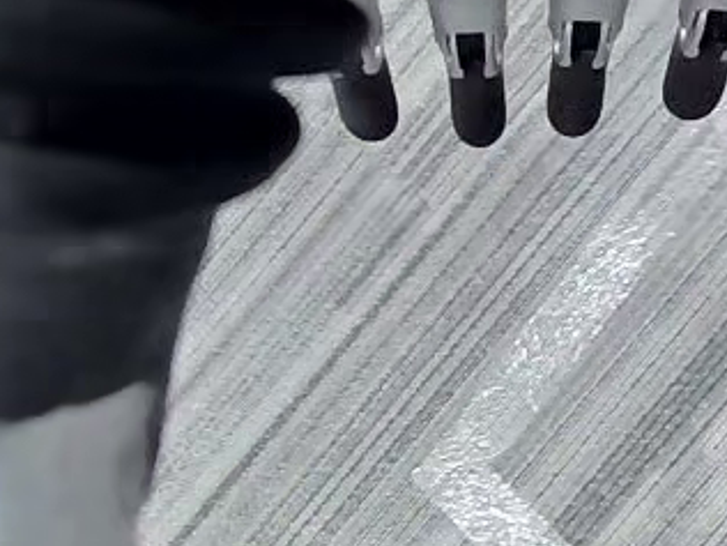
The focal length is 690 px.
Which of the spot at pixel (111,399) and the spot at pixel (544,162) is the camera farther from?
spot at pixel (544,162)

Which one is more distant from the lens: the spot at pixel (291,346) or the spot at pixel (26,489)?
spot at pixel (291,346)

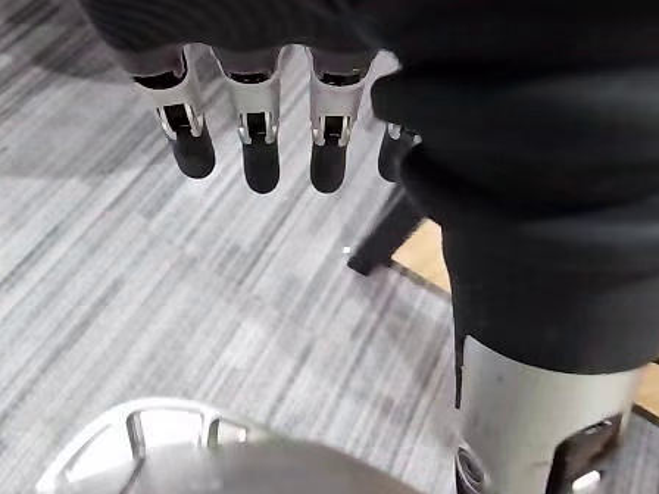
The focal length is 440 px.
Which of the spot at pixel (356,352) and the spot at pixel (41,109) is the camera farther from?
spot at pixel (41,109)

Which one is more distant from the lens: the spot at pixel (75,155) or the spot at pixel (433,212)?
spot at pixel (75,155)

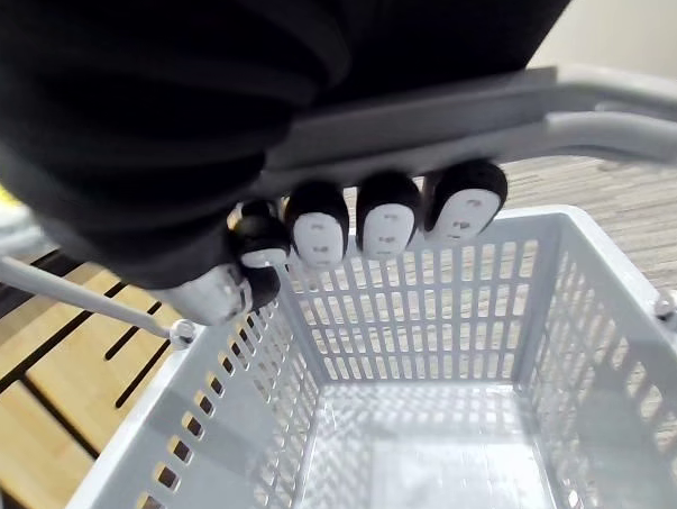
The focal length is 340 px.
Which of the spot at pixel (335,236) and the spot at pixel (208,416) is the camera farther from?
spot at pixel (208,416)

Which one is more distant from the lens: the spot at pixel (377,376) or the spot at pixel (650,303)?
spot at pixel (377,376)

